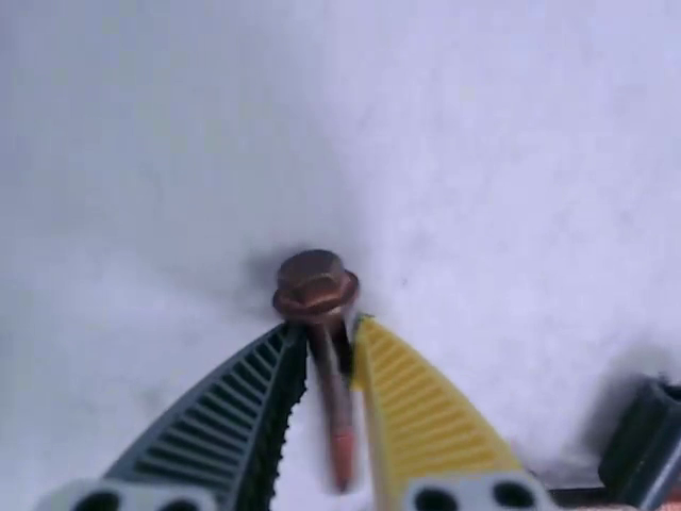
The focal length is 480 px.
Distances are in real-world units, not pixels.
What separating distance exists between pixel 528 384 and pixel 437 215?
5.8 centimetres

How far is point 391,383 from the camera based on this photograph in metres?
0.10

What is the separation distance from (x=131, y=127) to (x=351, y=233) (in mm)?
55

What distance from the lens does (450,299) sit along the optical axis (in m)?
0.12

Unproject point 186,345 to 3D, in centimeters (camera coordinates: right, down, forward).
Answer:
(-4.1, 2.4, 12.8)

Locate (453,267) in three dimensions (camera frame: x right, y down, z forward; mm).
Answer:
(28, 3, 122)

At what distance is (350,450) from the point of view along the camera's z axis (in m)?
0.13

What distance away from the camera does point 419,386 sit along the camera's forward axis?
0.10 meters

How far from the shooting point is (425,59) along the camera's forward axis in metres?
0.10

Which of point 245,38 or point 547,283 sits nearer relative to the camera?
point 245,38

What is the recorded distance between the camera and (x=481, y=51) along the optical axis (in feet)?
0.34

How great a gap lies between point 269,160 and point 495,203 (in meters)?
0.05

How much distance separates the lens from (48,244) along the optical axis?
116 millimetres

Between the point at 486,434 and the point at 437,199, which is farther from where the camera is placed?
the point at 437,199

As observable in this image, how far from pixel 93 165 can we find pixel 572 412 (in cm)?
14.3

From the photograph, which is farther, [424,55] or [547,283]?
[547,283]

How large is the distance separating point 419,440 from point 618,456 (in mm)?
82

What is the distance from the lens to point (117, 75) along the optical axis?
102 mm

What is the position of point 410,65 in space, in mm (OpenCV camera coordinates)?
(15, -41, 103)

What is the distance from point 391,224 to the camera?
0.12 meters

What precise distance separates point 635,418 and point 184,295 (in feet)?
0.41
